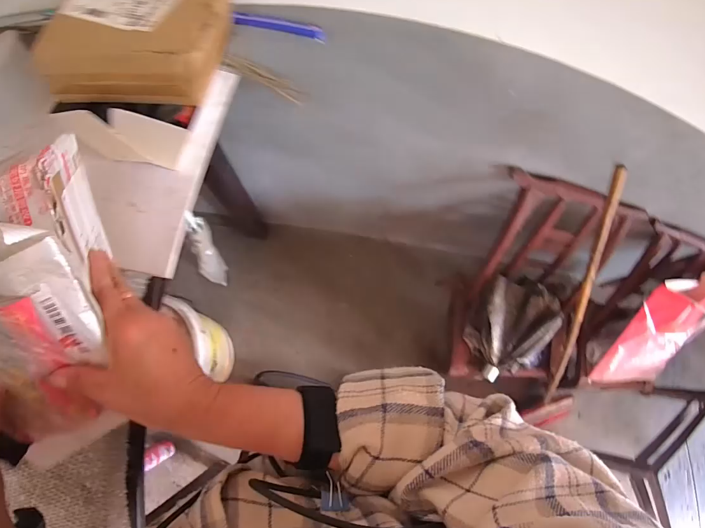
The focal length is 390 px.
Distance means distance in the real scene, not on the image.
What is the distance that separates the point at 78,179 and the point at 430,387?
0.326m

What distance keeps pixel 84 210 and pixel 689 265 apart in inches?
48.83

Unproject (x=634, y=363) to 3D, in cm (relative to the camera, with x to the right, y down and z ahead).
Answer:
(78.9, 27.2, 87.1)

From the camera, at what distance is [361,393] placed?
0.267 m

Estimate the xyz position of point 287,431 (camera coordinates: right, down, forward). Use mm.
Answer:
(-44, 110, 241)

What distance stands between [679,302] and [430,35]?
0.814 metres

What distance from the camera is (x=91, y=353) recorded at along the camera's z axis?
225 millimetres

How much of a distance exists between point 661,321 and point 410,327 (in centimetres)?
77.7

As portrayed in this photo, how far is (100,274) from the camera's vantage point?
24.9cm

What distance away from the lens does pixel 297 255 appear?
4.442ft

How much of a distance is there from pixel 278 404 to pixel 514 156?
2.100 feet

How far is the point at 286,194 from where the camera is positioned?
3.742ft

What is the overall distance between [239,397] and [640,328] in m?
0.950

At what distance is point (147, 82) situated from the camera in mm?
352

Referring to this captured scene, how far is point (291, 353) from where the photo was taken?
128.2cm

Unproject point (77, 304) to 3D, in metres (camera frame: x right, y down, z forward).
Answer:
(-0.179, 0.023, 0.208)

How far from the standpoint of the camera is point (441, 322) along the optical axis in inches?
50.15

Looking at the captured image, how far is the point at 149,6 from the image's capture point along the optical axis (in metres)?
0.319
